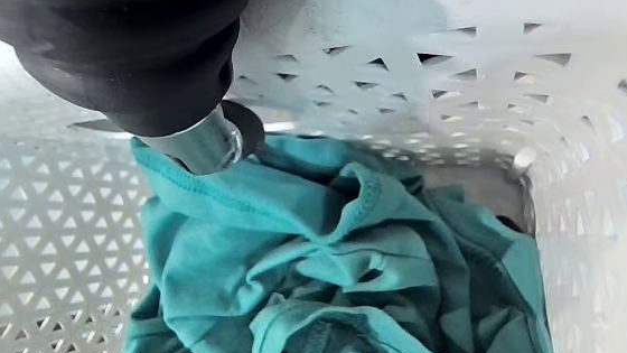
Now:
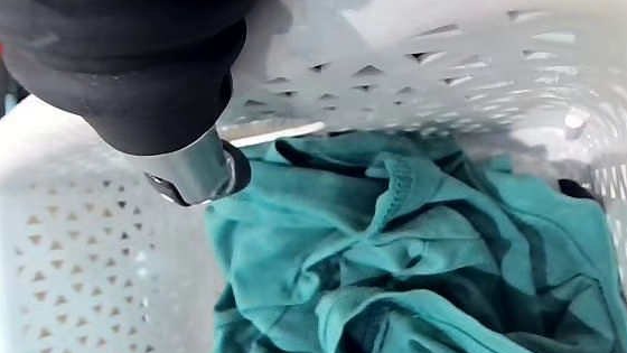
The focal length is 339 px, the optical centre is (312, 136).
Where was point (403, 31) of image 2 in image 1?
moved
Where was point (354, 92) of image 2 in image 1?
moved
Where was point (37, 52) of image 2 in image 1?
on the gripper
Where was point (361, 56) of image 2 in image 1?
moved
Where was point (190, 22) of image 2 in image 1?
on the gripper
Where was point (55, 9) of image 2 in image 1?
on the gripper
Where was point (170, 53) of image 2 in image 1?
on the gripper
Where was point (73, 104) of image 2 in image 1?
on the gripper
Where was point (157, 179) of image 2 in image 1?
on the gripper
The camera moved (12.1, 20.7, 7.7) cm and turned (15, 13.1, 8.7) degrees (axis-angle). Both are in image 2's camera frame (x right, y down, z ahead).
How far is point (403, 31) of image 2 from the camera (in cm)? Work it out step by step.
In image 1: it moved, so can't triangulate
Depth ≈ 6.8 cm
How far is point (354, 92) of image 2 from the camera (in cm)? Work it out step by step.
In image 1: it moved, so can't triangulate
Depth ≈ 9.8 cm
